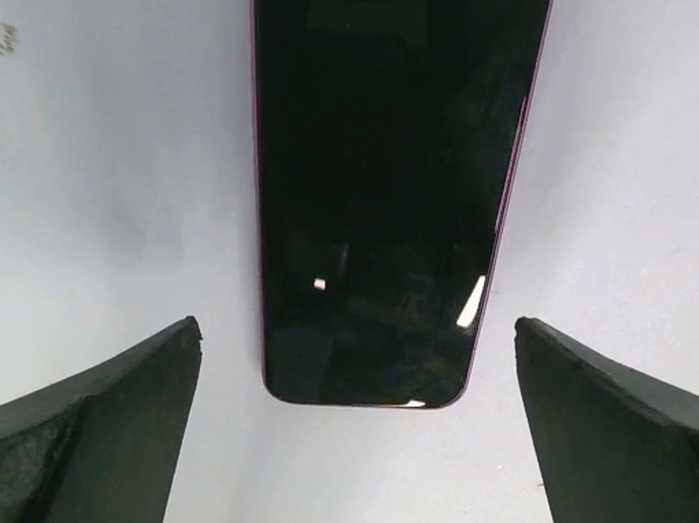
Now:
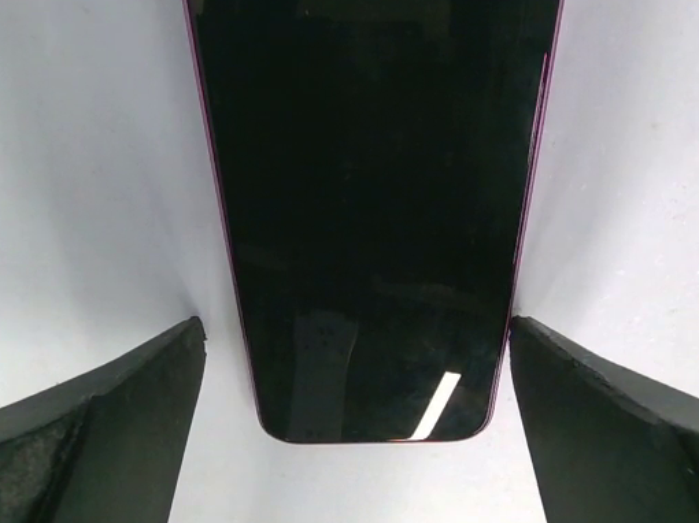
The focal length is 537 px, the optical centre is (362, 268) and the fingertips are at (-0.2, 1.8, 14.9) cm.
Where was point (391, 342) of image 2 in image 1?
[386, 312]
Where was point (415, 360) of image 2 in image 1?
[406, 330]
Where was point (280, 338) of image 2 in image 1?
[291, 305]
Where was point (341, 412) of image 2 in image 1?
[337, 375]
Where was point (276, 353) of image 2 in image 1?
[285, 318]
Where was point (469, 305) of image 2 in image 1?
[454, 282]
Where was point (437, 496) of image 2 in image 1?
[412, 465]
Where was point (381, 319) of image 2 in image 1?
[379, 290]
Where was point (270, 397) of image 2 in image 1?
[275, 359]
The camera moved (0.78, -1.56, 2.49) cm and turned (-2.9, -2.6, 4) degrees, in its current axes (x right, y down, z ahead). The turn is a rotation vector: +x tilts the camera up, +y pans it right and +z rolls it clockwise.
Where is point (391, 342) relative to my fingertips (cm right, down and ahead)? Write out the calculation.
Match in image 1: (386, 312)
Lens distortion: small
With the camera's turn undone = (386, 312) rotated by (2.9, 2.6, -4) degrees = (412, 282)
Disparity in y = 282 - 342 = -60 px
Pixels from centre = 282 - 268 = 14 px
Depth = (focal length * move down - pixels from centre * move ahead) / disparity = (537 * (-1.56) - 14 * 2.49) / (-60) = (-837.72 - 34.86) / (-60) = -872.58 / (-60) = 14.5 cm
Right of the camera = (x - centre x) * depth / focal length = (391 - 362) * 14.5 / 537 = 0.8 cm
Down from the camera = (y - centre y) * depth / focal length = (342 - 268) * 14.5 / 537 = 2.0 cm
From the fingertips = (right, down, depth) - fingertips = (0.8, 2.0, 14.5) - (-0.2, 1.8, 14.9) = (1.0, 0.2, -0.4) cm
Between the fingers? yes
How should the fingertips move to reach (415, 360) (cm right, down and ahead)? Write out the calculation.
Match in image 1: (406, 330)
Lens distortion: small
With the camera's turn undone = (406, 330) rotated by (2.9, 2.6, -4) degrees = (434, 299)
Disparity in y = 299 - 360 = -61 px
Pixels from centre = 299 - 268 = 31 px
Depth = (focal length * move down - pixels from centre * move ahead) / disparity = (537 * (-1.56) - 31 * 2.49) / (-61) = (-837.72 - 77.19) / (-61) = -914.91 / (-61) = 15.0 cm
Right of the camera = (x - centre x) * depth / focal length = (415 - 362) * 15.0 / 537 = 1.5 cm
Down from the camera = (y - centre y) * depth / focal length = (360 - 268) * 15.0 / 537 = 2.6 cm
From the fingertips = (right, down, depth) - fingertips = (1.5, 2.6, 15.0) - (-0.2, 1.8, 14.9) = (1.7, 0.8, 0.1) cm
Between the fingers? yes
